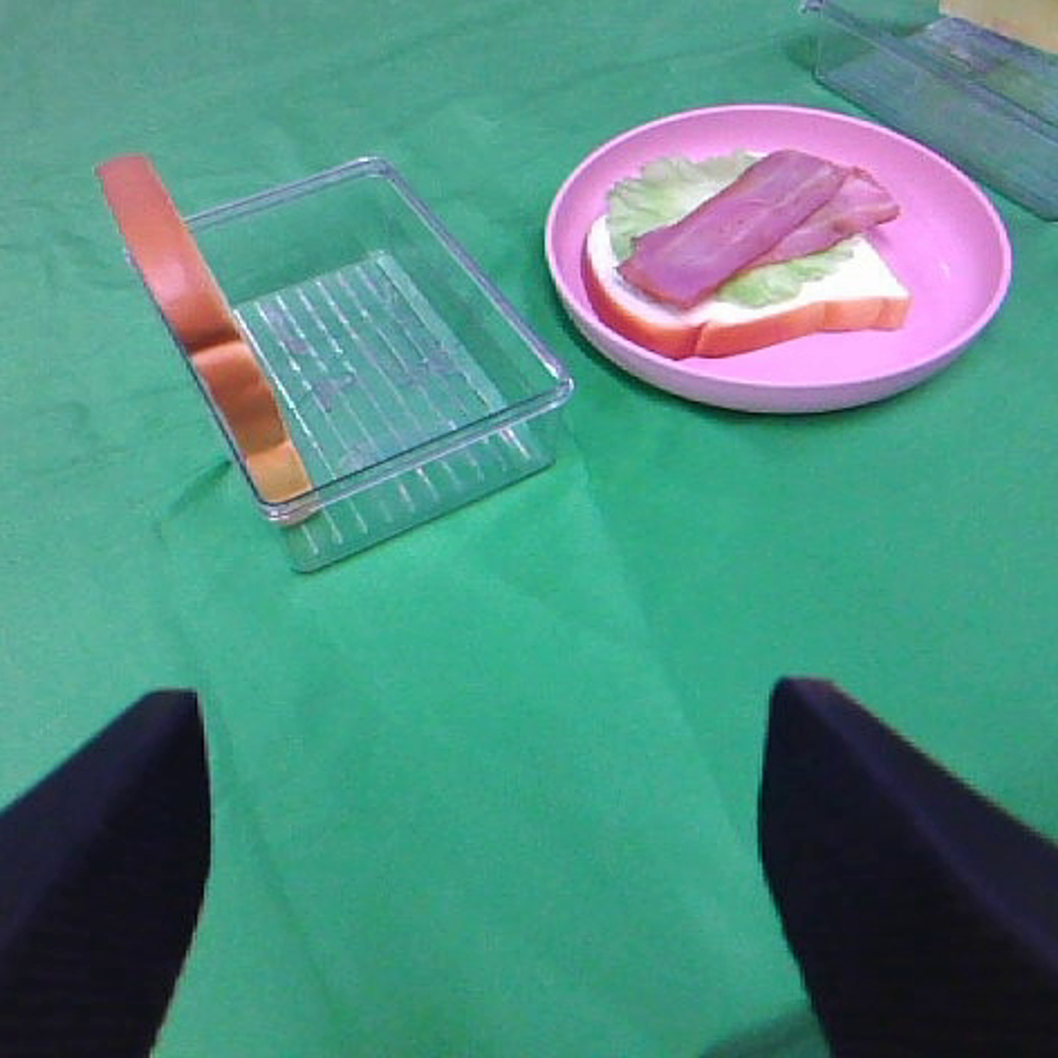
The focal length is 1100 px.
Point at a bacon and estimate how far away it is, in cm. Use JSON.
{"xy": [680, 261], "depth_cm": 50.2}
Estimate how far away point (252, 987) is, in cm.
34.1
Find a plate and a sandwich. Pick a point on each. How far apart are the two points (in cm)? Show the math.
Plate: at (944, 245), depth ~ 53.3 cm
Sandwich: at (736, 252), depth ~ 50.0 cm
Offset in the image plane ~ 10.7 cm
Depth offset = 53.3 - 50.0 = 3.3 cm
Distance = sqrt(offset in the image plane**2 + depth offset**2) = sqrt(10.7**2 + 3.3**2) = 11.2 cm
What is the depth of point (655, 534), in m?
0.45
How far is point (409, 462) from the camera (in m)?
0.42
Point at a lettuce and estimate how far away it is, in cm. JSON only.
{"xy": [671, 189], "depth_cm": 55.3}
